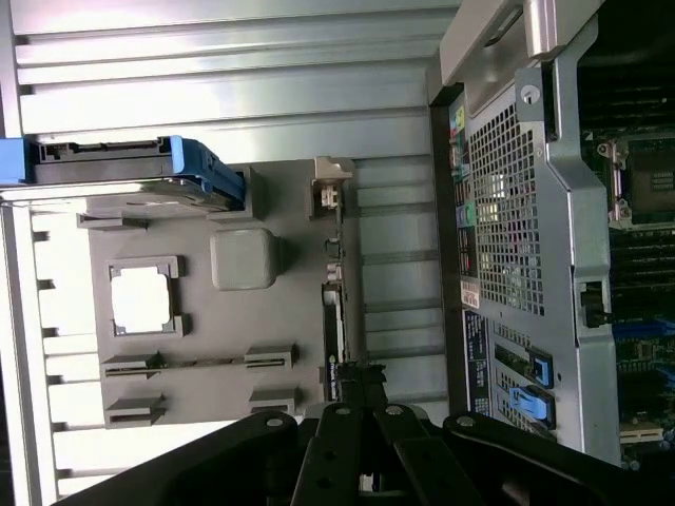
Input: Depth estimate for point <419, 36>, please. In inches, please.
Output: Maybe 13.1 in.
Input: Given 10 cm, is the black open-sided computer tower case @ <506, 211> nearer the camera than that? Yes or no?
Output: no
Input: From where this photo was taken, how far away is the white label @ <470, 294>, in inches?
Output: Approximately 12.1 in.
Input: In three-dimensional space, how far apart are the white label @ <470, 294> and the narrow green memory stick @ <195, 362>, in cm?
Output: Roughly 22.0 cm in a straight line.
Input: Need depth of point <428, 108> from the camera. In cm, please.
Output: It's roughly 32.8 cm from the lens.
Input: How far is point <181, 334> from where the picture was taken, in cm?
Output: Looks like 32.3 cm.
